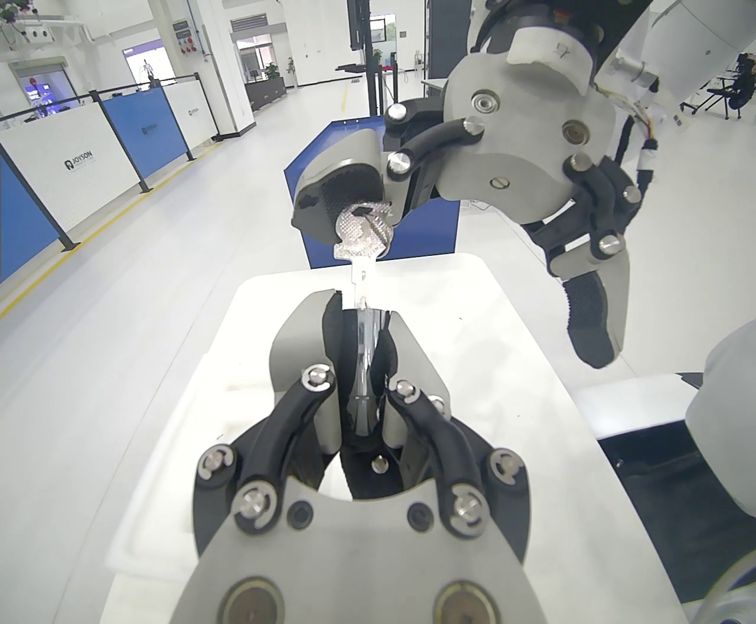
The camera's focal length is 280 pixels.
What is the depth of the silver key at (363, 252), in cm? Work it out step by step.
Real span ≈ 4.4 cm
Endpoints: (363, 202), (363, 308)
Apparent span = 308 − 202 = 106 px
Distance from the camera = focal length × real span ÷ apparent span = 280 × 4.4 ÷ 106 = 11.6 cm
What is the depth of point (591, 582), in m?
0.245
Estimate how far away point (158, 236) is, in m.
2.482
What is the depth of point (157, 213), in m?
2.946
